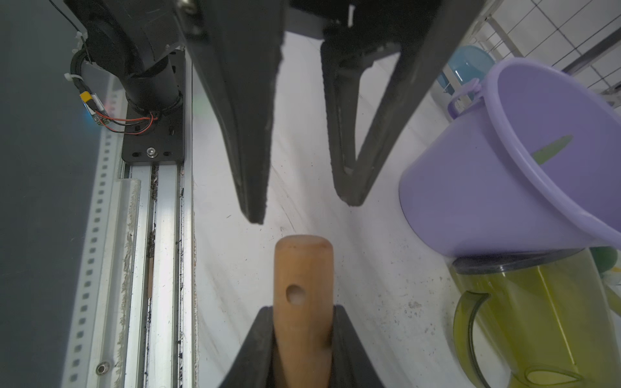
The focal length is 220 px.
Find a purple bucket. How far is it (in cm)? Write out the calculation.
Position in the image: (484, 202)
Endpoints: (505, 60), (514, 251)
Size in pixels = √((514 - 505)² + (251 - 60)²) = 191 px
Actual size ≈ 20.2 cm
Distance = focal length × actual size / size in pixels = 220 × 20.2 / 191 = 23.3 cm
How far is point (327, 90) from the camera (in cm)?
10.3
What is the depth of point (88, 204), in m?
0.249
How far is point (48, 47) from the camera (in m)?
0.310
